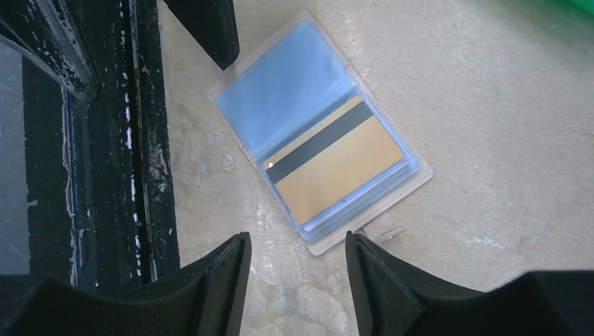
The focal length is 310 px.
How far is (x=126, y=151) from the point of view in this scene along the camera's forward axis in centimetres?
26.5

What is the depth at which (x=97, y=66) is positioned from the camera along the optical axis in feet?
0.368

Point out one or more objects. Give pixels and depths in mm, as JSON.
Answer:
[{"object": "bench", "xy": [490, 105], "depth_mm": 208}, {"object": "open beige card holder", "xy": [318, 136], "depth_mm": 217}, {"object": "gold black-striped card", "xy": [340, 168], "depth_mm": 210}]

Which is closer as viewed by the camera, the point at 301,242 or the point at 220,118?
the point at 301,242

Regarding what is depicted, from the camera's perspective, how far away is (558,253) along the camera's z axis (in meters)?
0.195

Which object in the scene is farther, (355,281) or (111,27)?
(111,27)

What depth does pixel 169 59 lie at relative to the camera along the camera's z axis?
26.4cm

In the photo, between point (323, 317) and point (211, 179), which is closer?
point (323, 317)

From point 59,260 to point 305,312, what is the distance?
8.80 inches

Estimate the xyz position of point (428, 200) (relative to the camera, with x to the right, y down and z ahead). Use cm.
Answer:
(8.9, 2.1, 21.4)

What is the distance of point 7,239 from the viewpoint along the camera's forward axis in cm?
28.1

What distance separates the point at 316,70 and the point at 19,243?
1.023ft

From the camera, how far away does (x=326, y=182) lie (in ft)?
0.693

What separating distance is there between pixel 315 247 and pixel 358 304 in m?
0.106

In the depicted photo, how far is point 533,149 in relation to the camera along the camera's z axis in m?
0.202

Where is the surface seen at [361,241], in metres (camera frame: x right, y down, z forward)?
(0.023, 0.028, 0.120)

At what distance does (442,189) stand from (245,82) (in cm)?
16.6

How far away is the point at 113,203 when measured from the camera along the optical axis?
264 millimetres
